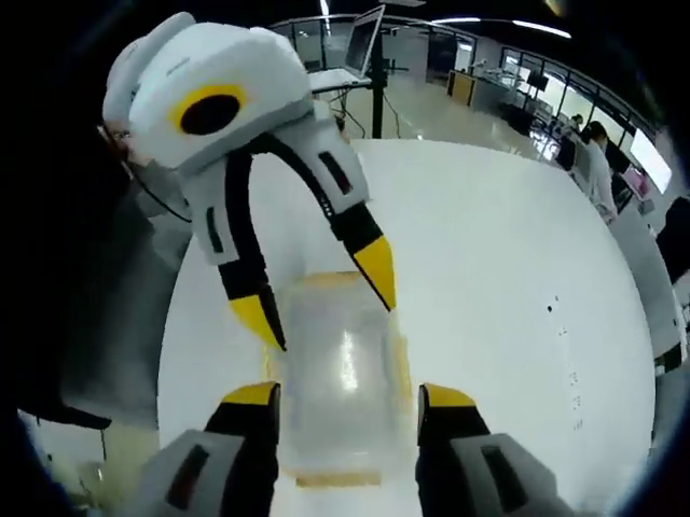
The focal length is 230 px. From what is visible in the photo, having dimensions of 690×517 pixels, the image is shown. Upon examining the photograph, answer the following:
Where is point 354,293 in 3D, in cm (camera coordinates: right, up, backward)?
(0.8, -2.1, -27.7)

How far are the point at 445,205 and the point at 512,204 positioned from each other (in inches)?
6.98

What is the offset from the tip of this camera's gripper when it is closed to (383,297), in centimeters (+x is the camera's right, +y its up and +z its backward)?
(1.1, 4.2, -1.2)

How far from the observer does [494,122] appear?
2608mm

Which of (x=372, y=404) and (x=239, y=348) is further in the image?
(x=239, y=348)

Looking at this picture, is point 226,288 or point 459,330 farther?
point 459,330

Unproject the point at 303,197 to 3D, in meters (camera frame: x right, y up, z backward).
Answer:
(-0.077, 0.140, -0.380)

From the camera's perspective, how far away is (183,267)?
0.31 m

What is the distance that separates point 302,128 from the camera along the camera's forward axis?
9.7 centimetres

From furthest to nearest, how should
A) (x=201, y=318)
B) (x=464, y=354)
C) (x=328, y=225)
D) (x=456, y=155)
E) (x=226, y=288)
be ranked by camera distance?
(x=456, y=155), (x=328, y=225), (x=201, y=318), (x=464, y=354), (x=226, y=288)

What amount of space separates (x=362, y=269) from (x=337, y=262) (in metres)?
0.17

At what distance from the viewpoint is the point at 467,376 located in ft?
0.71

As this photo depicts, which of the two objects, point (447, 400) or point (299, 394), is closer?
point (447, 400)

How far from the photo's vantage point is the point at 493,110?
284.0 centimetres

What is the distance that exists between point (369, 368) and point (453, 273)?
0.17 meters

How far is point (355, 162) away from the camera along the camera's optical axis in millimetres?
108

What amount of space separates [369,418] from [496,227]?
35.9 cm

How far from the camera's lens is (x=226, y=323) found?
26.0cm

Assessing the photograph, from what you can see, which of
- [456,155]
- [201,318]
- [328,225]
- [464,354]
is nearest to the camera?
[464,354]

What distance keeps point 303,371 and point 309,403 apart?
37 millimetres

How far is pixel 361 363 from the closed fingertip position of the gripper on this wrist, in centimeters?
11.2

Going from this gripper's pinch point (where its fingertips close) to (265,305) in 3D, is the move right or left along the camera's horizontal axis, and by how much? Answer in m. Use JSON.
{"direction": "left", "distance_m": 0.059}

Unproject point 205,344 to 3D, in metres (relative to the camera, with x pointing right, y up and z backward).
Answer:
(-0.183, -0.087, -0.244)

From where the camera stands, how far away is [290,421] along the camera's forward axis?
7.85 inches

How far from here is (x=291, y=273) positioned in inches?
11.66

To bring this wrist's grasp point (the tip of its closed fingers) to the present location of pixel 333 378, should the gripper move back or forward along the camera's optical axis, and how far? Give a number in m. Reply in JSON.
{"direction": "forward", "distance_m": 0.097}

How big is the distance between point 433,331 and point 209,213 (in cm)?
24.7
